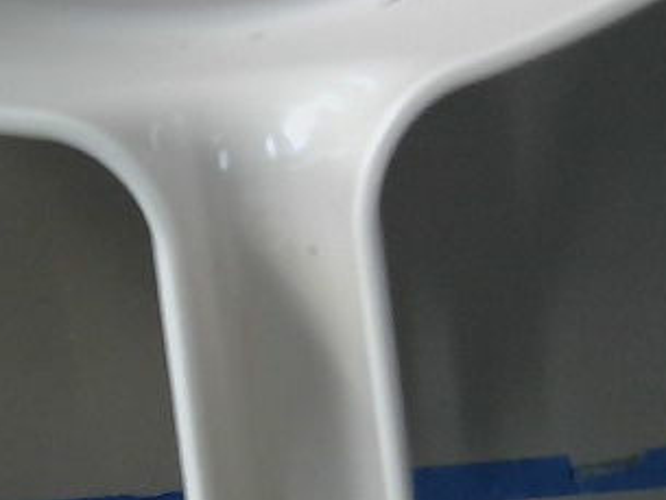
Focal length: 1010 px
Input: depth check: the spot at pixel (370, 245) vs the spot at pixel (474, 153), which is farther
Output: The spot at pixel (474, 153), I'd say.
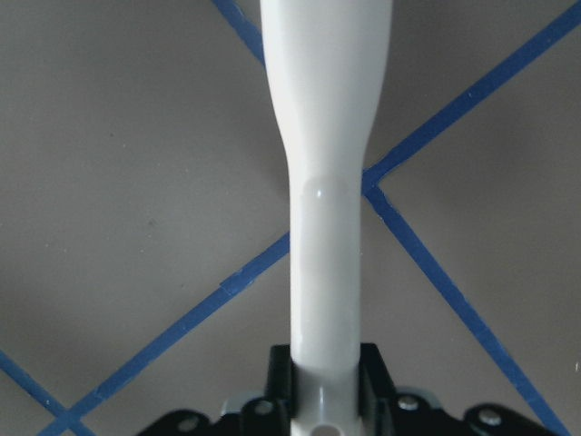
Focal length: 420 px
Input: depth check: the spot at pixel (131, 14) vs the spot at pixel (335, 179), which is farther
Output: The spot at pixel (131, 14), I'd say.
